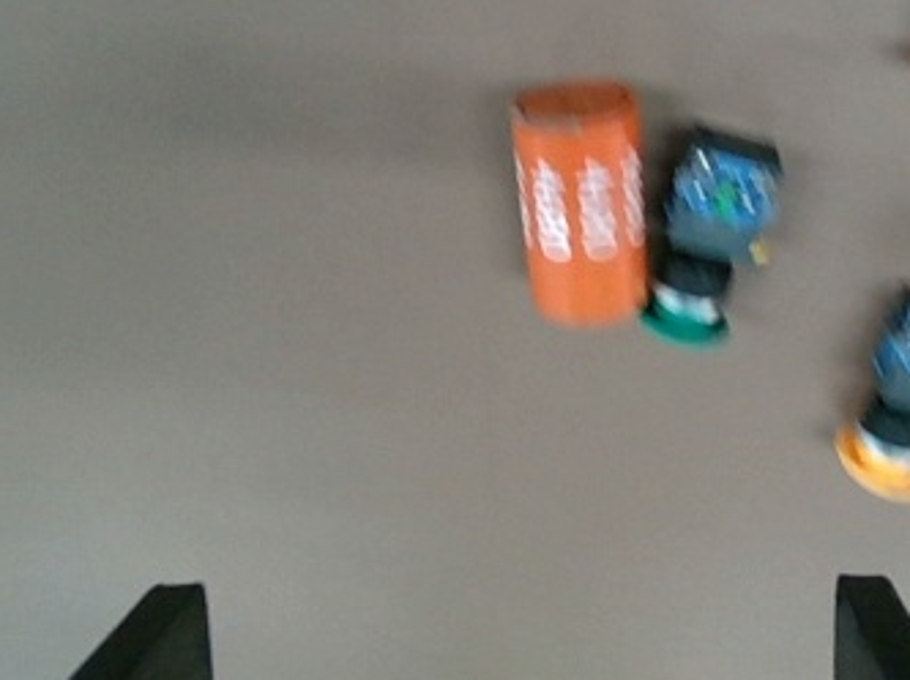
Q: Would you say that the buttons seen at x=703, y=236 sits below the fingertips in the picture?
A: no
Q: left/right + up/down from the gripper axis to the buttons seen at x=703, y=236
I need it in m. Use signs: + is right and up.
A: [0.049, 0.030]
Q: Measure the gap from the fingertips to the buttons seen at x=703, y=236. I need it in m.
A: 0.235
